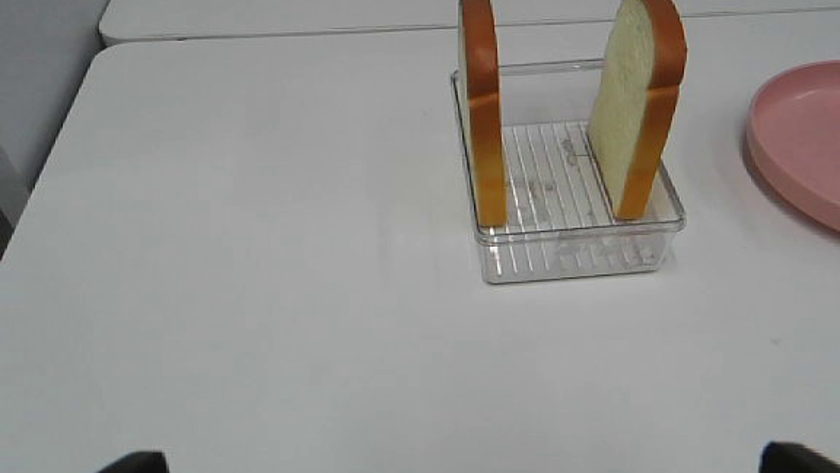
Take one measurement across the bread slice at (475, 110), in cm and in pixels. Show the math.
True size ≈ 2.4 cm
Edges: (462, 111), (499, 109)
Size in pixels = √((499 − 462)² + (111 − 109)²) = 37 px
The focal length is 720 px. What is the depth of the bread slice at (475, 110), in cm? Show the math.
Depth = focal length × true size / size in pixels = 720 × 2.4 / 37 = 46.7 cm
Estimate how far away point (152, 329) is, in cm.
45.8
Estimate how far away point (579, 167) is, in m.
0.560
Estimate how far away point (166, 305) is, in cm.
47.0
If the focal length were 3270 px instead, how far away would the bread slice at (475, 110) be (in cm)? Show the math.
Depth = focal length × true size / size in pixels = 3270 × 2.4 / 37 = 212.1 cm
